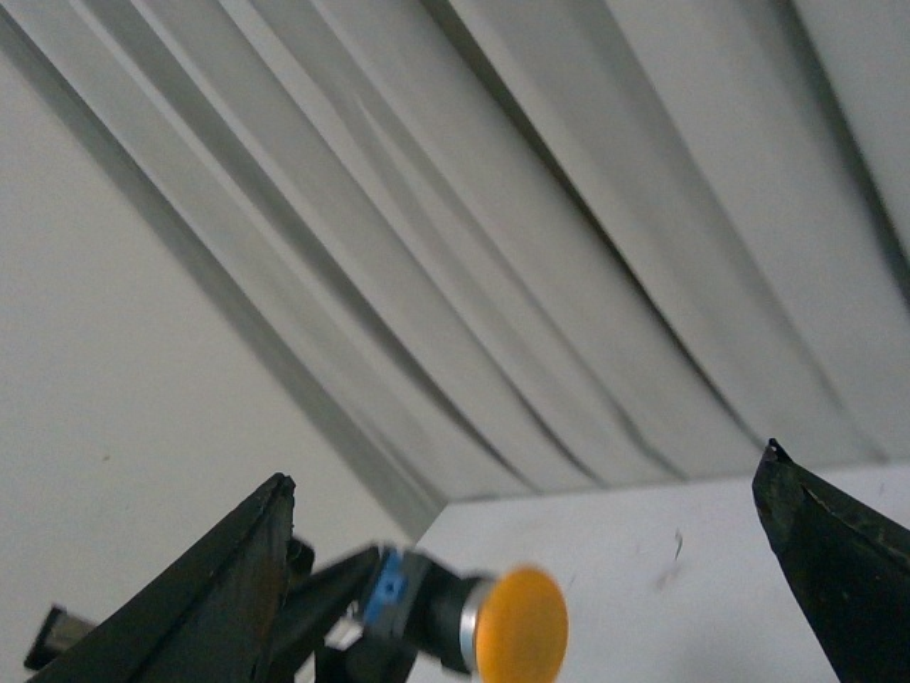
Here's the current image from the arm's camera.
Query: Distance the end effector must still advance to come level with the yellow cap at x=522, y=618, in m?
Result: The forward offset of the yellow cap at x=522, y=618 from the gripper's fingertips along the gripper's pointing direction is 0.030 m.
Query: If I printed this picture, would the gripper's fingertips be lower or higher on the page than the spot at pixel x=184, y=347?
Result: The gripper's fingertips are lower in the picture.
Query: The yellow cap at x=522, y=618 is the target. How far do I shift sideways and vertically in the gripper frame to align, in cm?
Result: To line the gripper up with the yellow cap at x=522, y=618 in its own frame, it should move 1.2 cm to the right and 8.4 cm down.
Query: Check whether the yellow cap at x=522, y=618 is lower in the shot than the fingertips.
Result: Yes.
